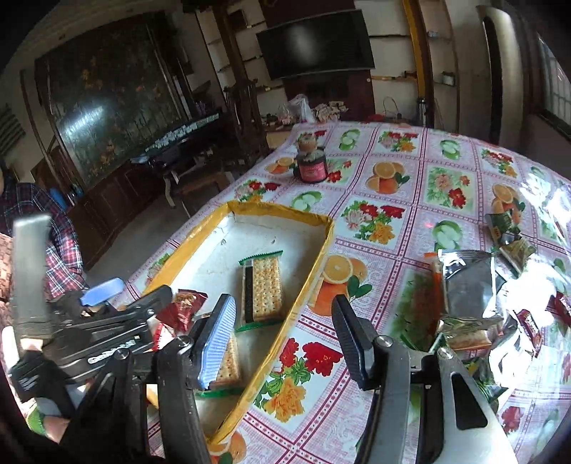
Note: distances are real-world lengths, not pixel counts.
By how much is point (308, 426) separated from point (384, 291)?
0.533ft

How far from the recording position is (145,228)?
2.022 meters

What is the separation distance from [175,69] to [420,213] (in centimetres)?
366.6

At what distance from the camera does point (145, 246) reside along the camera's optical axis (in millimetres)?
1758

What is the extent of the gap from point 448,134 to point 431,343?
1.553 ft

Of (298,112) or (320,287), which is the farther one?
(298,112)

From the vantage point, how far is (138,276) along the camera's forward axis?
0.332 meters

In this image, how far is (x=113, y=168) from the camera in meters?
2.038

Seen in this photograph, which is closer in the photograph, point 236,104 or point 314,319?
point 314,319

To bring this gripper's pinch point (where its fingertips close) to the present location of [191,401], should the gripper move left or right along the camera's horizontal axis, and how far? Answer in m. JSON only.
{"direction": "left", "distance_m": 0.027}

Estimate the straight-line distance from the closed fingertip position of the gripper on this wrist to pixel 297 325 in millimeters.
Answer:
109

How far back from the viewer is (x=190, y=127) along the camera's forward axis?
5.226 ft

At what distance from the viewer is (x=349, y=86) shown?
1.805 metres

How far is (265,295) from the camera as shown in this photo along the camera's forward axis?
0.238 metres

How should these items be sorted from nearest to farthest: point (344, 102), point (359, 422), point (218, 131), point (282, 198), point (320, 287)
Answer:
1. point (359, 422)
2. point (320, 287)
3. point (282, 198)
4. point (218, 131)
5. point (344, 102)

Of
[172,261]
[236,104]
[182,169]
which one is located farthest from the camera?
[182,169]

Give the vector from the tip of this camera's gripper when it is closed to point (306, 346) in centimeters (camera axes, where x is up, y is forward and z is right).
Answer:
(-7.0, 7.5, 2.3)

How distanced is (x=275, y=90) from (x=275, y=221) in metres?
2.658

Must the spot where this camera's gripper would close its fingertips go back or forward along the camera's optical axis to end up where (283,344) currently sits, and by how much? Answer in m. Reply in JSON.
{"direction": "forward", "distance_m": 0.080}

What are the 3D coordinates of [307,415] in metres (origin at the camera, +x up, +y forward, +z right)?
(-0.156, 0.151, 0.022)

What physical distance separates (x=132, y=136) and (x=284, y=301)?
10.125 ft

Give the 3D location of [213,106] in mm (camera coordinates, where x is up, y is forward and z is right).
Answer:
(2050, 2774, -1051)

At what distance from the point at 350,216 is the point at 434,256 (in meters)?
0.142

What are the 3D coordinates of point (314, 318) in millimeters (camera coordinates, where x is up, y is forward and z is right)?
(-83, 225, 34)

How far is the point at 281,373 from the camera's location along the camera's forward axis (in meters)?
0.188

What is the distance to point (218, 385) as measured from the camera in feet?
0.562

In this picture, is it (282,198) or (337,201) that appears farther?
(282,198)
